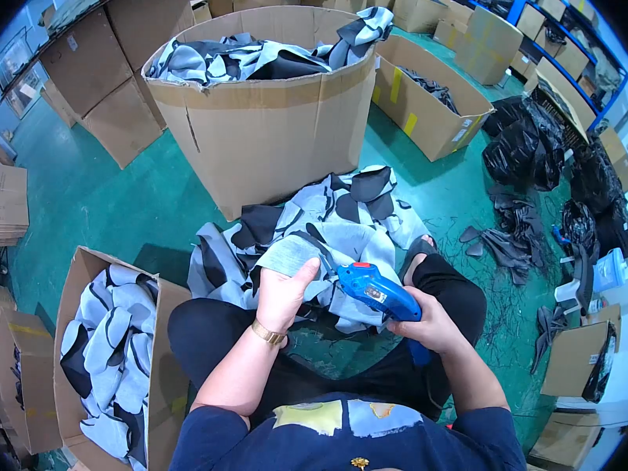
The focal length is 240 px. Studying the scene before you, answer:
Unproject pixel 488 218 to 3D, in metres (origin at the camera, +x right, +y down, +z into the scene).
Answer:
(0.843, -0.089, 0.943)

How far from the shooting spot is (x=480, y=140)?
3.669 feet

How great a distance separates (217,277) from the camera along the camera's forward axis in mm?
738

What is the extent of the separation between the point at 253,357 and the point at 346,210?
2.015ft

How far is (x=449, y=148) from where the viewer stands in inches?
38.04

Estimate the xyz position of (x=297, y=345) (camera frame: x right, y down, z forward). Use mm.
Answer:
(-53, 363, 738)

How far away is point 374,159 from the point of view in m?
0.998

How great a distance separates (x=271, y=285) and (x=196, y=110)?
0.408 m

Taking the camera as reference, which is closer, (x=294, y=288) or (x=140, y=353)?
(x=294, y=288)

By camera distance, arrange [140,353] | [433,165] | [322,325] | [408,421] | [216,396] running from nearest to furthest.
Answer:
[408,421] → [216,396] → [140,353] → [322,325] → [433,165]

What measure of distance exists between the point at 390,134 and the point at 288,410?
1171mm

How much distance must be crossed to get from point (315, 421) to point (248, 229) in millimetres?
632

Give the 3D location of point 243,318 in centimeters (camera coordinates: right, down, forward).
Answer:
(-12.3, 14.5, 39.1)

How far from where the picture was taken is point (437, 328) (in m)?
0.276

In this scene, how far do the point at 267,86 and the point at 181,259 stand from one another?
2.462ft

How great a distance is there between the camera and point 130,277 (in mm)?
556

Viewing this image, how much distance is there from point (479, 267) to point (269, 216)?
0.901m

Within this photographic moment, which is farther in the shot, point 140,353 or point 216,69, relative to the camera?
point 216,69

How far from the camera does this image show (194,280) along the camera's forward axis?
0.699 meters

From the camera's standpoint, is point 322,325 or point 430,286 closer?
point 430,286

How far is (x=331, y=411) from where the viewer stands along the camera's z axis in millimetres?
257

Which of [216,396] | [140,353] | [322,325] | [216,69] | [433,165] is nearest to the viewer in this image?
[216,396]

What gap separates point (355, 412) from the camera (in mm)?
256
